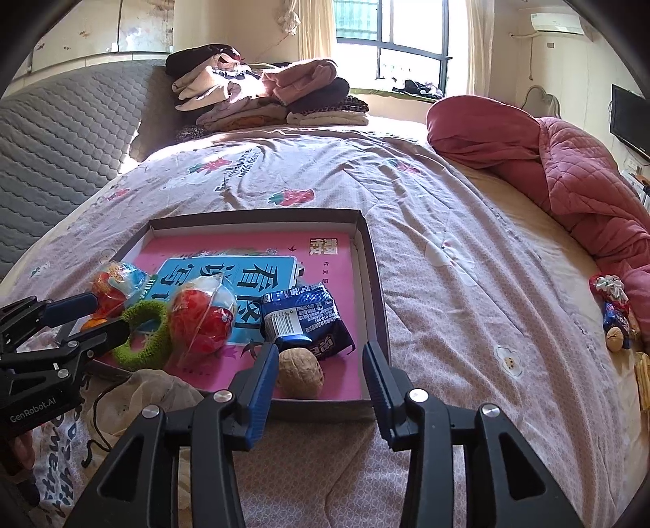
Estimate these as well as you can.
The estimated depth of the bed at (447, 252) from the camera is 10.6 inches.
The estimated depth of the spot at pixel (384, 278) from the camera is 9.4 inches.
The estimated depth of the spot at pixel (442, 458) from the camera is 1.9 inches.
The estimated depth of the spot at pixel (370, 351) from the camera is 4.2 inches.
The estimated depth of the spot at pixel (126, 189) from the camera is 18.4 inches.
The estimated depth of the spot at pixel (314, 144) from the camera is 23.4 inches.
